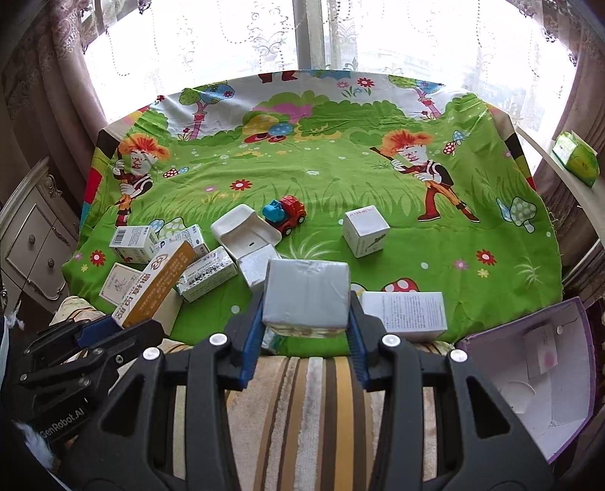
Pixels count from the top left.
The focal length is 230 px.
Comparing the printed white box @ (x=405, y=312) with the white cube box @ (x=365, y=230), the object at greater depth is the white cube box.
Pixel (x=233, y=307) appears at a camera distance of 24.2 cm.
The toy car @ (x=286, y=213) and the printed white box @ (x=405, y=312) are 18.8 cm apart.
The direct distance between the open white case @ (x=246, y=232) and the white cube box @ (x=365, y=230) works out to 15.5 cm.
